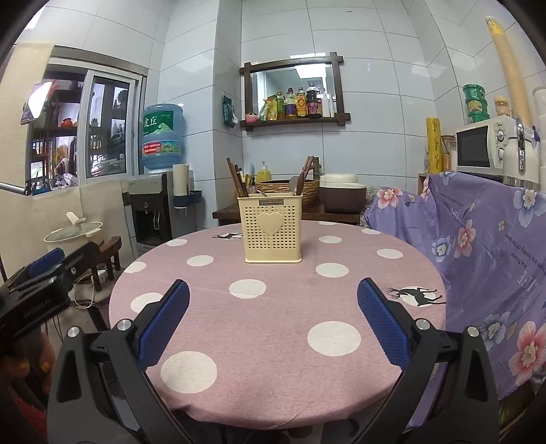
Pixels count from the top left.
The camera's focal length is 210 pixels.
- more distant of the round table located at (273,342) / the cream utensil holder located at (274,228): The cream utensil holder.
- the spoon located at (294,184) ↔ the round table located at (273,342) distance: 0.343 m.
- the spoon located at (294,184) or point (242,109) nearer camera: The spoon located at (294,184).
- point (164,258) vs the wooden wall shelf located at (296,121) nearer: Point (164,258).
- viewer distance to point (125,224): 1.046 m.
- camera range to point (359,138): 1.256 m.
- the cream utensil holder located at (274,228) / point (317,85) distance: 1.291 m.
